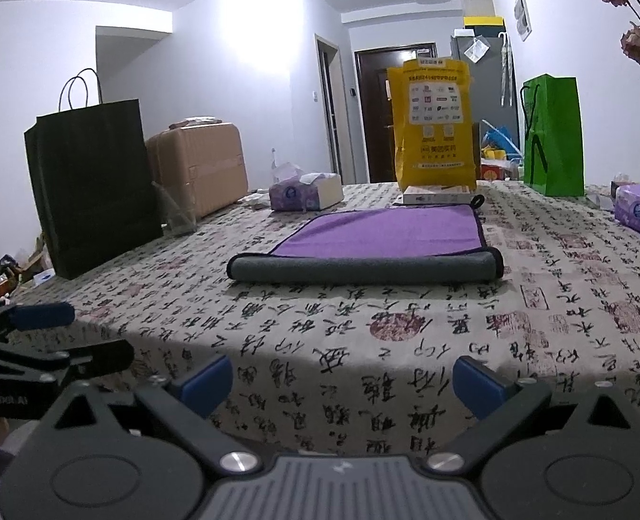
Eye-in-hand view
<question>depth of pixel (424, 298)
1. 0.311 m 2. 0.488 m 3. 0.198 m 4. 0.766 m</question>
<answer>1</answer>
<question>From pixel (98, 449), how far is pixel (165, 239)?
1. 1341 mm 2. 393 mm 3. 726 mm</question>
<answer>3</answer>
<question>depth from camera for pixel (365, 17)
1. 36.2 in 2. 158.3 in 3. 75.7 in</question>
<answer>2</answer>
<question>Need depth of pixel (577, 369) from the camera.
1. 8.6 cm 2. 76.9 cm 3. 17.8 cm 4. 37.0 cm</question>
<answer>3</answer>
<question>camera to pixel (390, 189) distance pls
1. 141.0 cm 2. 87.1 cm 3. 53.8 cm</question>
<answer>2</answer>
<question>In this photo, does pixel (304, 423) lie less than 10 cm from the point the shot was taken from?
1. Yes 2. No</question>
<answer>2</answer>
